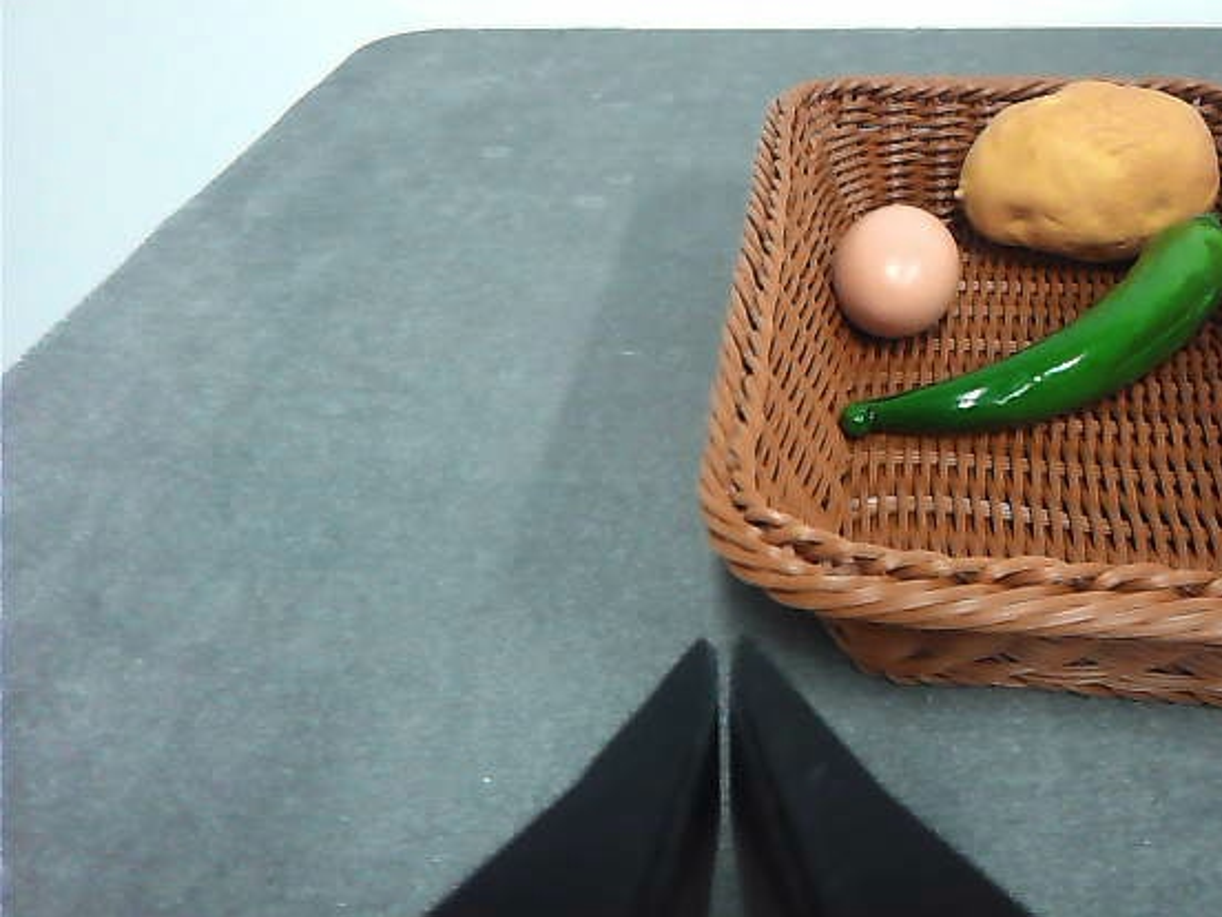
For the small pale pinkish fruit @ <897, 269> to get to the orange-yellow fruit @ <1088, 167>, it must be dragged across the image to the right.
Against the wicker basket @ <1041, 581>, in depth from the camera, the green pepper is farther.
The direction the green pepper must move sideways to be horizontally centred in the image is left.
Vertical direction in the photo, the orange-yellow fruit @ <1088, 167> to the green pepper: down.
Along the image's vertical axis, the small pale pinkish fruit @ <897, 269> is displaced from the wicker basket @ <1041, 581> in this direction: up.
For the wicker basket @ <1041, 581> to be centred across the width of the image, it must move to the left.
